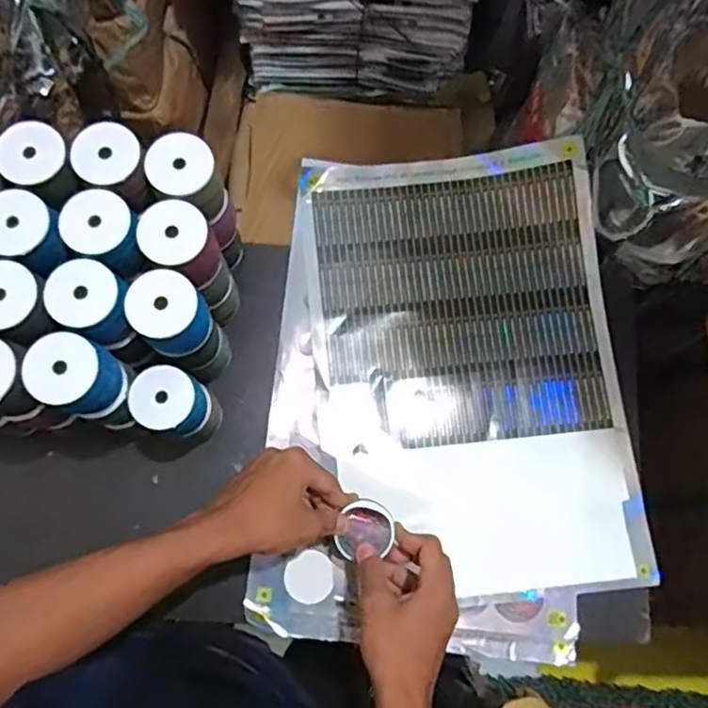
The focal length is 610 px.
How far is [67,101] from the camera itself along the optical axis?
0.70m

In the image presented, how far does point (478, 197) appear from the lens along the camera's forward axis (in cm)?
70.5

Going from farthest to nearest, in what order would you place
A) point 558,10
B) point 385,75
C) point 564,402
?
point 385,75 → point 558,10 → point 564,402

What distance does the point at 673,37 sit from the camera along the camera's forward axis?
53.4cm

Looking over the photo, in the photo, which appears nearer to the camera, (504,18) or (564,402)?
(564,402)

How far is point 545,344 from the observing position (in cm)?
67.6

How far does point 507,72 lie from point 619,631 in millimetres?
854

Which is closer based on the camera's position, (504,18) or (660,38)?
(660,38)

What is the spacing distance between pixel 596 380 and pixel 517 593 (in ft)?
0.78

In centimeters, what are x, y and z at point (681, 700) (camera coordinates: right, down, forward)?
(62.7, 66.5, 117.5)

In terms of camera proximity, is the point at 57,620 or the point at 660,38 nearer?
the point at 57,620

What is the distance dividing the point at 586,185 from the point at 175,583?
57.8 cm

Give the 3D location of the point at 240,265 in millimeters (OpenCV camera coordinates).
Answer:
(-128, -99, 691)

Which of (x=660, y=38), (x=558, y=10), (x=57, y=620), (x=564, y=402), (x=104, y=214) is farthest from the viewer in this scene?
(x=558, y=10)

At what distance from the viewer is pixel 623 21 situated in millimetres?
620

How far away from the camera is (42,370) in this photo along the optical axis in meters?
0.46

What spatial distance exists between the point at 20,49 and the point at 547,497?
69.7cm

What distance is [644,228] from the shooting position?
640 millimetres

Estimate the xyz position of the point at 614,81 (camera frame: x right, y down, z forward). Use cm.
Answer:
(26.7, -27.9, 62.9)

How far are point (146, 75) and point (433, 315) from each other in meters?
0.74

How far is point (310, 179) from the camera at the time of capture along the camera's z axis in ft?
2.27

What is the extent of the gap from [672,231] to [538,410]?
230 mm

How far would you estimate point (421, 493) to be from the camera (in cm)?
63.7
